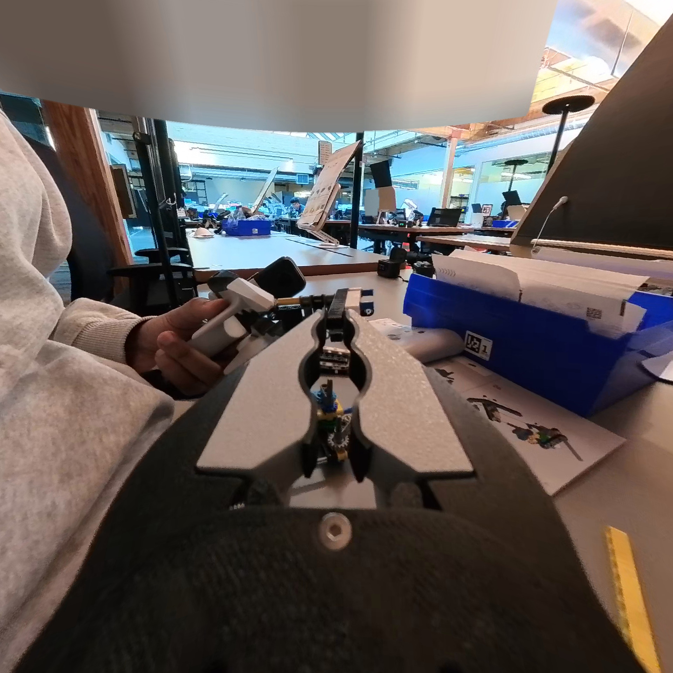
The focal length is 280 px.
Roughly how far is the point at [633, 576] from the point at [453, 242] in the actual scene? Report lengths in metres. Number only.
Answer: 2.241
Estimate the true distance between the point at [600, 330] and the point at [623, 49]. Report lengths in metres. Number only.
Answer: 5.060
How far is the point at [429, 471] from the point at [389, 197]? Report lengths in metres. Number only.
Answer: 3.146
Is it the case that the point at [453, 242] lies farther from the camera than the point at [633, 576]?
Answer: yep
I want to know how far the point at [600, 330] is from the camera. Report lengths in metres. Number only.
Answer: 0.262
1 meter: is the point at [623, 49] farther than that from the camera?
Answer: yep
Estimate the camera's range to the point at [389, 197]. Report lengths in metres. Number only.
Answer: 2.824
